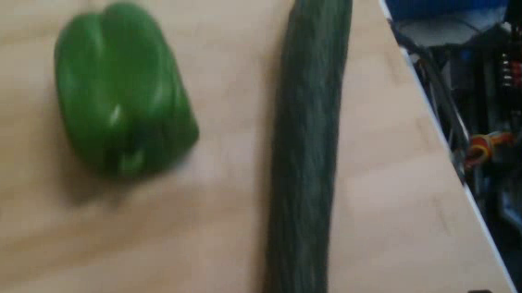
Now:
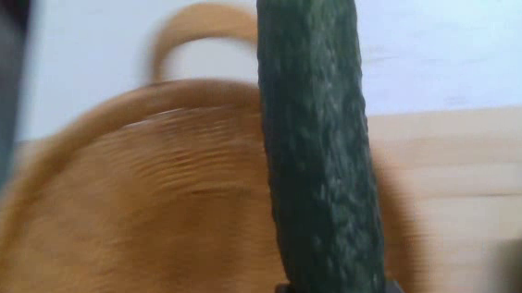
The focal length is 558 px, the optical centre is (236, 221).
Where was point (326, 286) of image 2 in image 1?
moved
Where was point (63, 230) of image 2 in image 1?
out of view
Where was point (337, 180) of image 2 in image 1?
moved
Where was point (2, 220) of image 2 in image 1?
out of view
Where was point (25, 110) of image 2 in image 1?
out of view
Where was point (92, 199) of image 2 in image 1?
out of view
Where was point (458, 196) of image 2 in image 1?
[17, 43]
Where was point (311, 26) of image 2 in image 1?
moved
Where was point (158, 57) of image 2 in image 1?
out of view
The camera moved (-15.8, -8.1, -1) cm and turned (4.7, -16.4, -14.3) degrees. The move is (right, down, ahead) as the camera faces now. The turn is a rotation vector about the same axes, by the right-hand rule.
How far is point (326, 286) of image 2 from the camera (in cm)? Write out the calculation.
Same point in image 1: it moved, so can't triangulate
Estimated depth ≈ 15.2 cm
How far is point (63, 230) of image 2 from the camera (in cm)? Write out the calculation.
Same point in image 1: out of view, so can't triangulate
Estimated depth ≈ 37.8 cm
